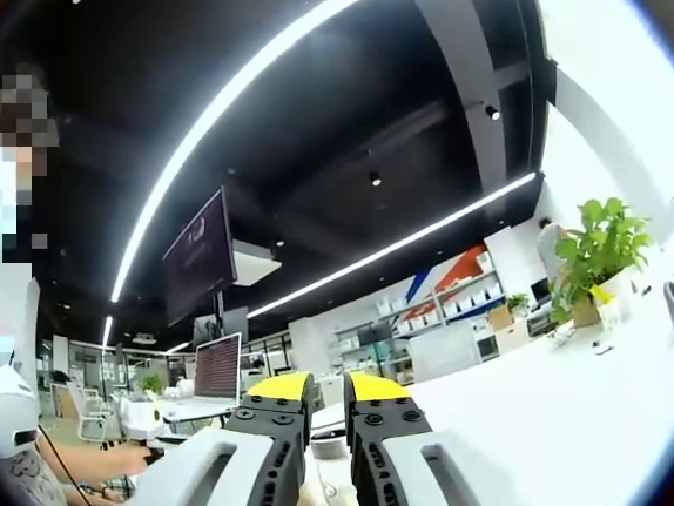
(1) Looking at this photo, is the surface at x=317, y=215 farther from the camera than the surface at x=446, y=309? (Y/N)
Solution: N
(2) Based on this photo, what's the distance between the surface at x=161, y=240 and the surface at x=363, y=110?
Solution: 11.0 ft
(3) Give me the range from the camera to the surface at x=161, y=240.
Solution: 10.3 ft
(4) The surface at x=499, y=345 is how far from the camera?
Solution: 7.3 ft
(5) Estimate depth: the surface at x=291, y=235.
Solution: 12.9 ft
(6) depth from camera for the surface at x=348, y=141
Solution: 8.8 ft
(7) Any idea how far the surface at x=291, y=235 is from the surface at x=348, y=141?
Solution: 6.0 ft
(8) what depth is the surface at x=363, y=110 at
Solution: 7.7 ft
